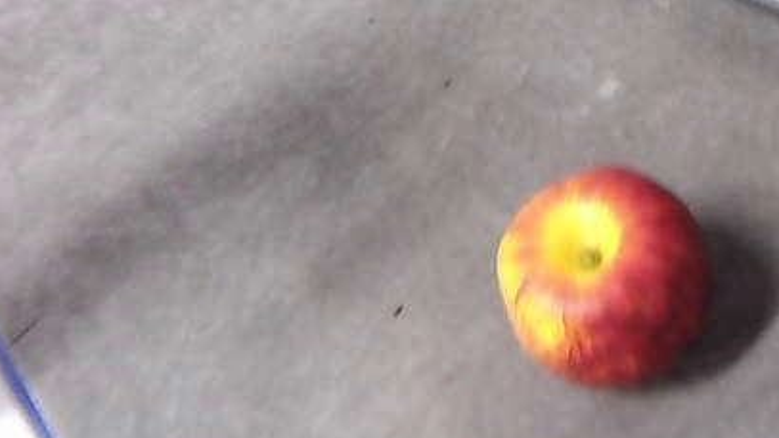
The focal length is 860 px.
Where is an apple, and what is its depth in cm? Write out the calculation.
Position in the image: (603, 257)
Opposite edges: (571, 176), (640, 381)
Size in the image = √((640 - 571)² + (381 - 176)²) = 216 px
Physical size ≈ 7.4 cm
Distance = focal length · physical size / size in the image = 860 · 7.4 / 216 = 29.5 cm
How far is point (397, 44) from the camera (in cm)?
44.8
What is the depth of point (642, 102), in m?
0.379
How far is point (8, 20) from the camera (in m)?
0.590
